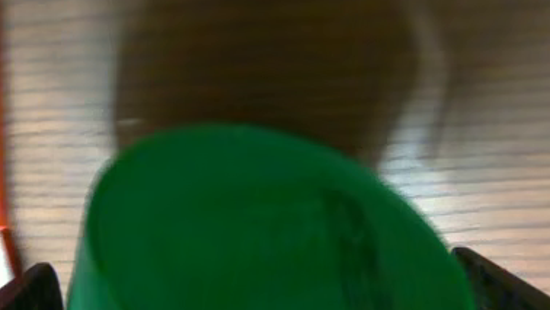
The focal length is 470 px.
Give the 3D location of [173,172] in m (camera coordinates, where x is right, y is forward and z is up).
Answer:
(-0.019, 0.089, -0.003)

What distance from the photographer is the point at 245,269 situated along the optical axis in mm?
78

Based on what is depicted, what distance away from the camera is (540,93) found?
0.104 metres

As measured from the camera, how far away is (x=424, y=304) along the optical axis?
8.0 centimetres

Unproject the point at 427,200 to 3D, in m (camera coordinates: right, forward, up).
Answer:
(0.037, 0.119, -0.011)

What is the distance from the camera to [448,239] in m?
0.125

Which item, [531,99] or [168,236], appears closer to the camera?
[168,236]

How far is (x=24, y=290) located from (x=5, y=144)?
0.050 m

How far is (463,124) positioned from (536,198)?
2.8 cm

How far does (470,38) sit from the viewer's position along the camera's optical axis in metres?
0.098

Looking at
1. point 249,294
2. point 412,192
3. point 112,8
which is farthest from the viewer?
point 412,192

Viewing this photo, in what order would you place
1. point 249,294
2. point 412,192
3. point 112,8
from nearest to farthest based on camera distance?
point 249,294 < point 112,8 < point 412,192

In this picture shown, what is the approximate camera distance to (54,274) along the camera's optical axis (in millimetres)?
95

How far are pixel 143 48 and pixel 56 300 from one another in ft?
0.182

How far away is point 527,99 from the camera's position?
10.5cm

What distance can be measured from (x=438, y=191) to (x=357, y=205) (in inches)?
1.44

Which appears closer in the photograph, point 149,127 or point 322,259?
point 322,259

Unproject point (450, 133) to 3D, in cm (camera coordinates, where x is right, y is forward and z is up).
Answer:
(3.9, 10.9, 0.5)

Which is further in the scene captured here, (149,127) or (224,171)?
(149,127)

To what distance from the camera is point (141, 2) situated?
96 millimetres

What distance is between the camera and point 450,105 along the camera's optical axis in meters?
0.106

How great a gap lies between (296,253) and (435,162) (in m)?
0.049
